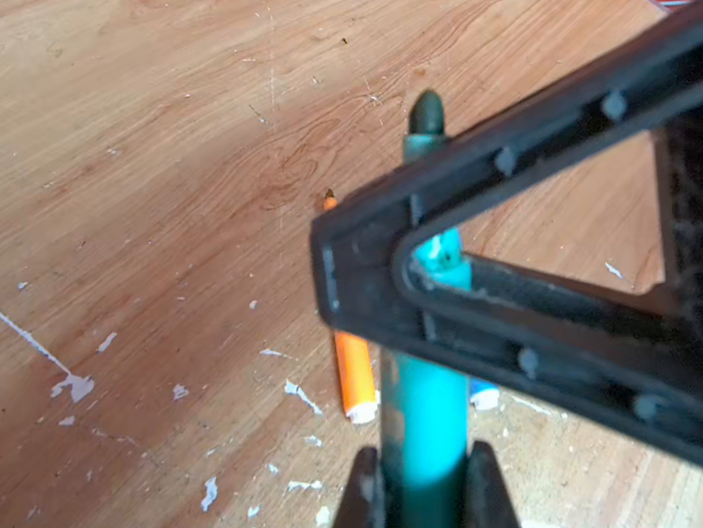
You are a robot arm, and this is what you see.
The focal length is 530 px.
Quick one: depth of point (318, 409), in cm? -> That's 27.9 centimetres.
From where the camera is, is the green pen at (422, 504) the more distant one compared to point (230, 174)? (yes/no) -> no
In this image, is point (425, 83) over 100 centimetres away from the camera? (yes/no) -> no
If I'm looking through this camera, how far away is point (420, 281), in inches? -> The depth is 3.2 inches.
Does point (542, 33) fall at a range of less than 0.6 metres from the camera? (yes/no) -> yes
